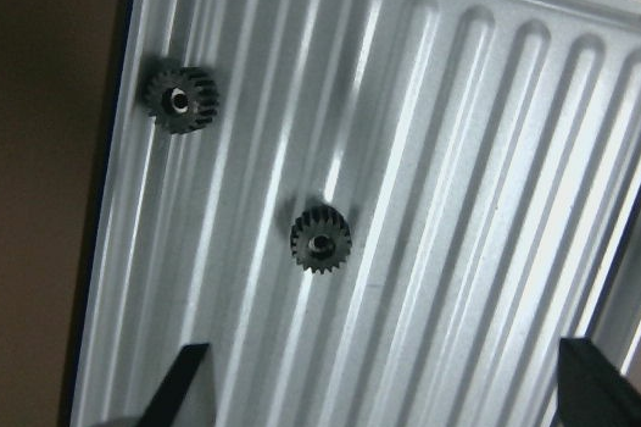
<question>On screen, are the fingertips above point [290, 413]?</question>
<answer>yes</answer>
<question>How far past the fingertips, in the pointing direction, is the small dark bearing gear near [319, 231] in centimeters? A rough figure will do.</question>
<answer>4</answer>
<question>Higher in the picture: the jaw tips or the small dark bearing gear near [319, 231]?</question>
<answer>the small dark bearing gear near [319, 231]</answer>
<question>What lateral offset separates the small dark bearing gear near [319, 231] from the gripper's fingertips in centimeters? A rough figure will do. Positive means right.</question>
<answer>-2</answer>
